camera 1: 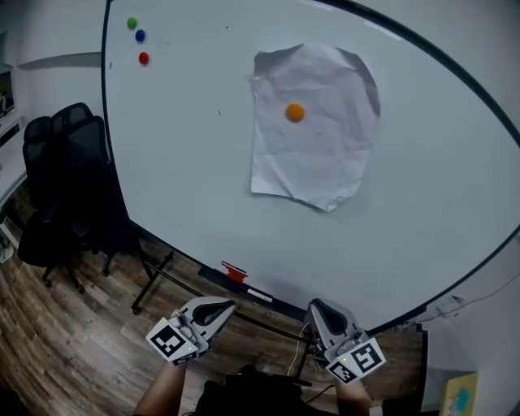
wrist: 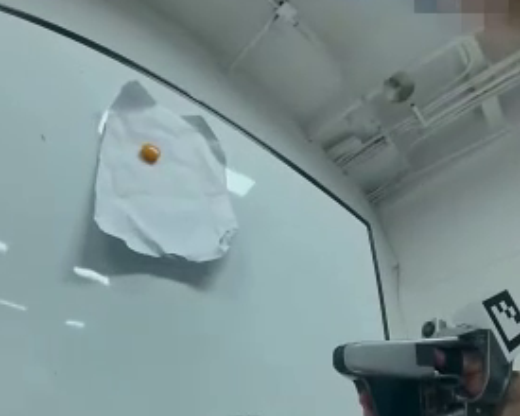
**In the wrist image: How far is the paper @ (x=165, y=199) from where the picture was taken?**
38.9 cm

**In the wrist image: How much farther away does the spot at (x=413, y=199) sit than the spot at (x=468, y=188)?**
34.1 cm

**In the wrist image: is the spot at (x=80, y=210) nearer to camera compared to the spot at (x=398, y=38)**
yes

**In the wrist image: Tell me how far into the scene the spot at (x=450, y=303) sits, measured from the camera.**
177.0 cm

